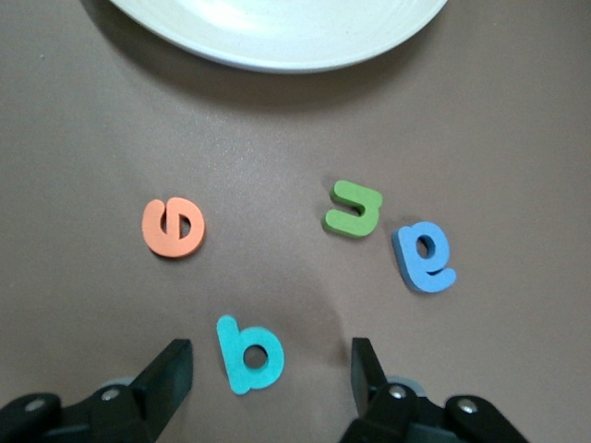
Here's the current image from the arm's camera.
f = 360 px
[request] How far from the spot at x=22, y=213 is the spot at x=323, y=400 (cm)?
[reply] approx. 15.2 centimeters
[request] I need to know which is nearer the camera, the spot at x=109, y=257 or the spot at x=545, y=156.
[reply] the spot at x=109, y=257
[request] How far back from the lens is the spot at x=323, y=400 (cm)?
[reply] approx. 15.8 centimeters
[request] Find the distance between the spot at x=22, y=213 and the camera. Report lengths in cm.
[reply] approx. 14.9 centimeters
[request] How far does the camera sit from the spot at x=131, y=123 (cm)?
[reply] approx. 16.2 centimeters
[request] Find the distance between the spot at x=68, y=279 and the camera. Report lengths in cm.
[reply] approx. 14.8 centimeters
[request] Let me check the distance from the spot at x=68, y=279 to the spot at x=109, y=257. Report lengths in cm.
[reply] approx. 1.8 centimeters
